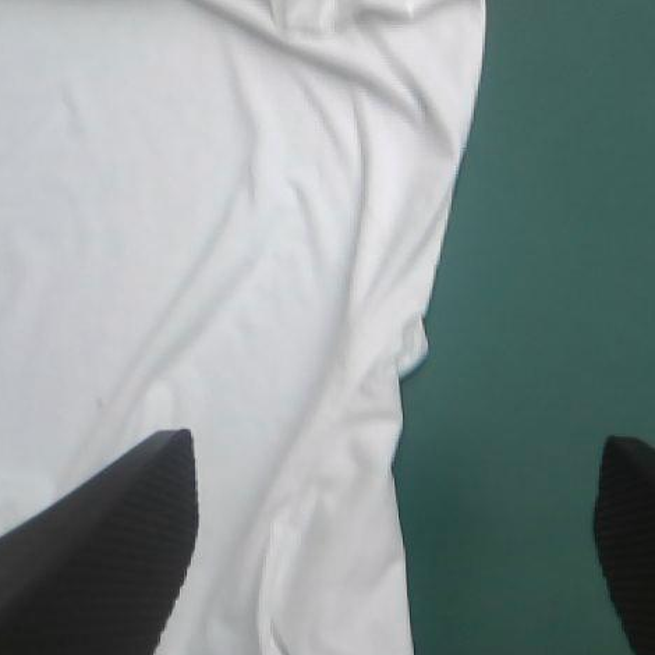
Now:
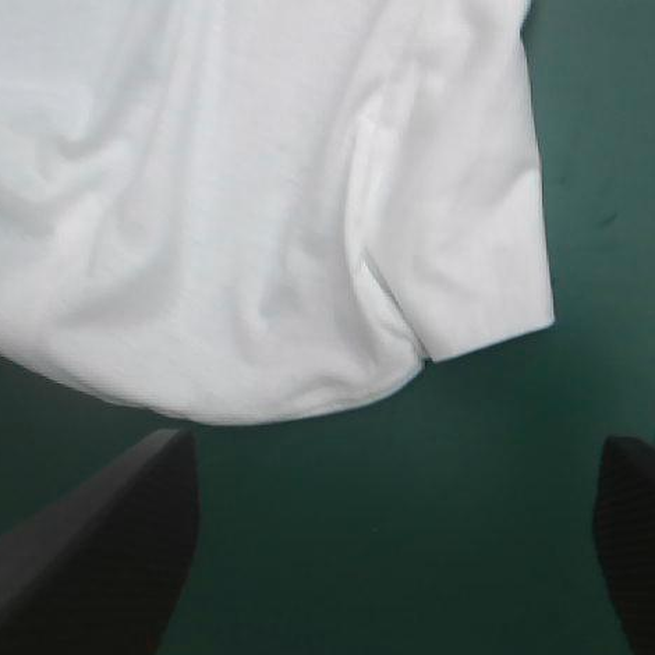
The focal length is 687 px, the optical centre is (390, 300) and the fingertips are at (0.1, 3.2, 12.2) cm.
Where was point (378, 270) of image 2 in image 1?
[283, 644]
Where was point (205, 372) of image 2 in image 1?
out of view
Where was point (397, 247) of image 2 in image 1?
[298, 626]
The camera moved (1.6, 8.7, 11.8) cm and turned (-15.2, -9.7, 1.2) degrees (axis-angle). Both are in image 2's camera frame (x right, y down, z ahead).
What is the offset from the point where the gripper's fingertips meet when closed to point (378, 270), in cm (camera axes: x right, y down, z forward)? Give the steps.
Match in image 1: (283, 644)
Lens distortion: small
Corrected for the turn = (283, 644) rotated by (15.2, 9.7, -1.2) degrees = (410, 437)
Parallax in y = 437 - 270 = 167 px
Pixels from centre = 437 - 300 = 137 px
Depth = (focal length * move down - pixels from centre * move ahead) / parallax = (687 * 8.7 - 137 * 11.8) / 167 = (5976.9 - 1616.6) / 167 = 4360.3 / 167 = 26.1 cm
Right of the camera = (x - centre x) * depth / focal length = (378 - 390) * 26.1 / 687 = -0.5 cm
Down from the camera = (y - centre y) * depth / focal length = (270 - 300) * 26.1 / 687 = -1.1 cm
From the fingertips = (right, down, depth) - fingertips = (-0.5, -1.1, 26.1) - (0.1, 3.2, 12.2) = (-0.6, -4.3, 13.9) cm
Would closing now pinch that exact spot? no
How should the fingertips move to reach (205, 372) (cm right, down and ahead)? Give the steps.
Match in image 1: out of view, so can't triangulate
Depth by eye ≈ 28.7 cm
Right of the camera = (x - centre x) * depth / focal length = (205 - 390) * 28.7 / 687 = -7.7 cm
Down from the camera = (y - centre y) * depth / focal length = (372 - 300) * 28.7 / 687 = 3.0 cm
From the fingertips = (right, down, depth) - fingertips = (-7.7, 3.0, 28.7) - (0.1, 3.2, 12.2) = (-7.8, -0.2, 16.5) cm
Would closing now pinch that exact spot? no
